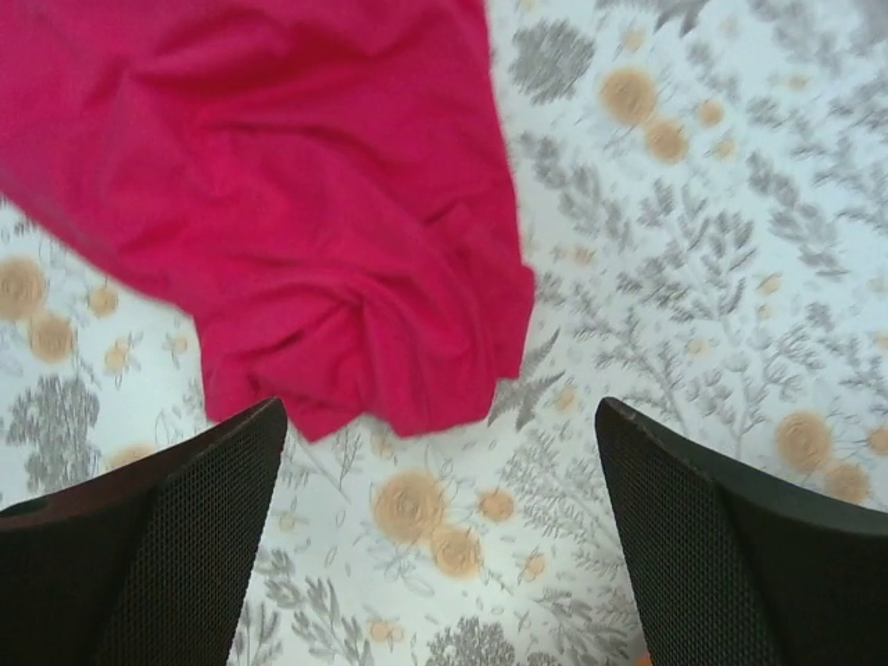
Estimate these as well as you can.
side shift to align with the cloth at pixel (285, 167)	left by 0.102 m
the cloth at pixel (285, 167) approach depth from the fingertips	0.227 m
